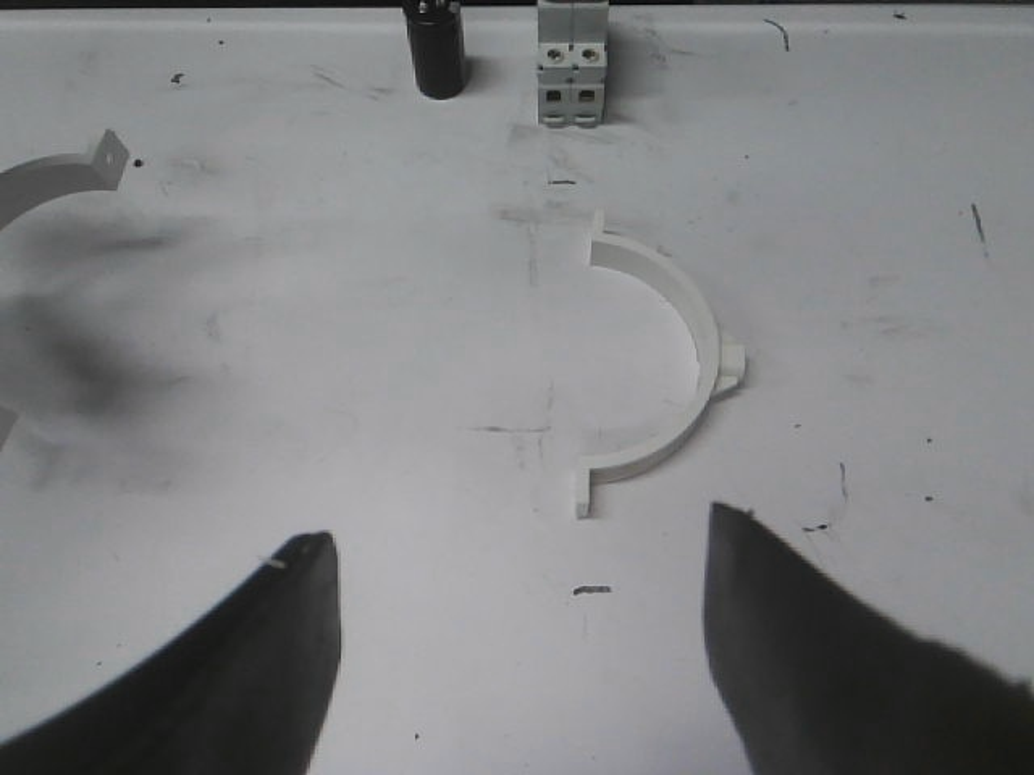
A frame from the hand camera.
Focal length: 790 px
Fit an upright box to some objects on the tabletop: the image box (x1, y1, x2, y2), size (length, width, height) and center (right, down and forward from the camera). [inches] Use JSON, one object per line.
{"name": "white semicircular plastic part", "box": [575, 212, 746, 518], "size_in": [5.7, 2.9, 0.8], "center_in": [2.6, -0.4, 14.4]}

